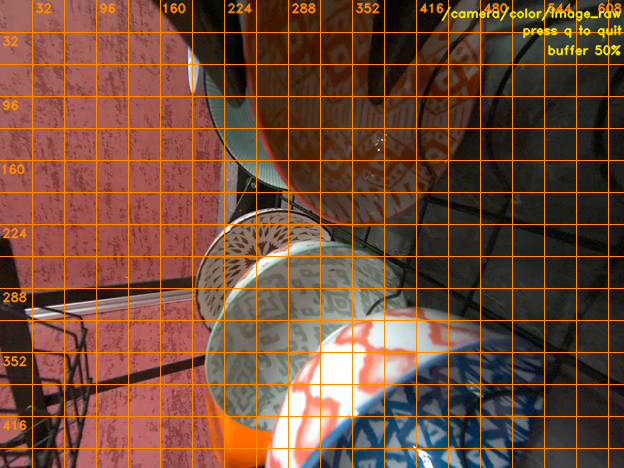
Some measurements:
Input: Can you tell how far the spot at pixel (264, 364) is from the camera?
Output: about 17.6 cm
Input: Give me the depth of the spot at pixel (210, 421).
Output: about 24.2 cm
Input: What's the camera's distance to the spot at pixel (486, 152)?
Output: about 13.4 cm
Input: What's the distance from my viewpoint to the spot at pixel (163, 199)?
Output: about 62.2 cm
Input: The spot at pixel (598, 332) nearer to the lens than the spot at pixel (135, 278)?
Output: yes
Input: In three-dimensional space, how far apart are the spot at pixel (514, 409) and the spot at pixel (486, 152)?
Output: about 11.1 cm
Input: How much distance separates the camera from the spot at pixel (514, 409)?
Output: about 11.2 cm
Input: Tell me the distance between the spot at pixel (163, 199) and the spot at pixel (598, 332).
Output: about 70.4 cm
